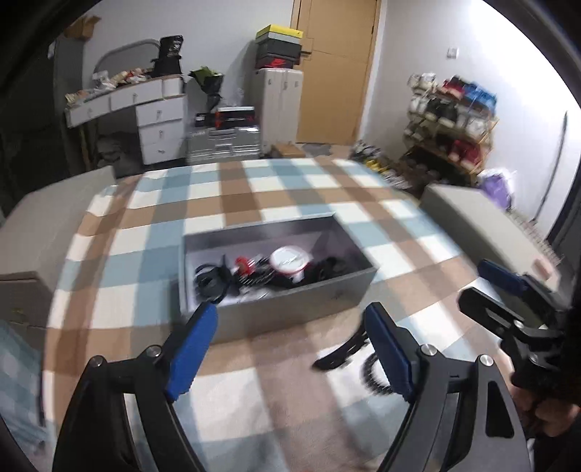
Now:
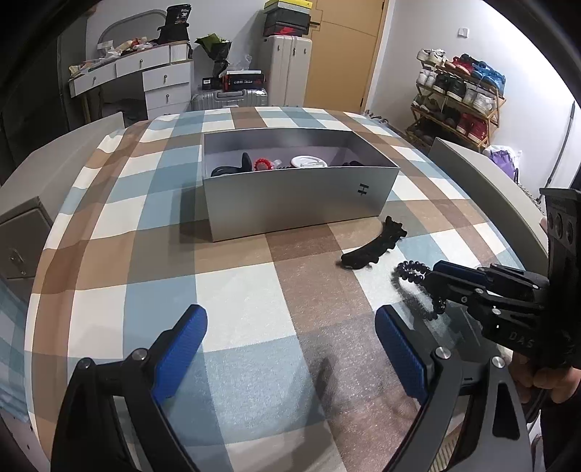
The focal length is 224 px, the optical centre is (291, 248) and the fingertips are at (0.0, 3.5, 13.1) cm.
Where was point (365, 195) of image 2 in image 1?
[341, 298]
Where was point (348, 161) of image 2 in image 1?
[329, 251]
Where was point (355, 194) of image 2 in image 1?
[332, 299]
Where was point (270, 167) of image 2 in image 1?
[250, 267]
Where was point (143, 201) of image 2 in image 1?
[134, 291]
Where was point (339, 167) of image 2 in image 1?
[314, 286]
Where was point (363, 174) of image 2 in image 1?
[338, 285]
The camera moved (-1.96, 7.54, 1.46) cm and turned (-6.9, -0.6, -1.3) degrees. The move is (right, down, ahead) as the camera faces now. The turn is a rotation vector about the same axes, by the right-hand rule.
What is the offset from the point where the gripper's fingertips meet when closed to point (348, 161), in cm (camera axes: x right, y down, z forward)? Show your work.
In image 1: (329, 251)
Lens distortion: too large to triangulate
Depth ≈ 26.9 cm
Right of the camera ≈ 7.4 cm
Down from the camera ≈ -11.3 cm
Offset = (right, down, depth) − fingertips = (7.4, -11.3, 26.9) − (0.0, 3.5, 13.1) = (7.4, -14.8, 13.8) cm
Between the fingers? no
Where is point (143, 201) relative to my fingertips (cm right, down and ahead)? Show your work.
In image 1: (134, 291)
Lens distortion: too large to triangulate
Depth ≈ 21.2 cm
Right of the camera ≈ -16.8 cm
Down from the camera ≈ -5.4 cm
Offset = (right, down, depth) − fingertips = (-16.8, -5.4, 21.2) − (0.0, 3.5, 13.1) = (-16.8, -8.9, 8.1) cm
Between the fingers? no
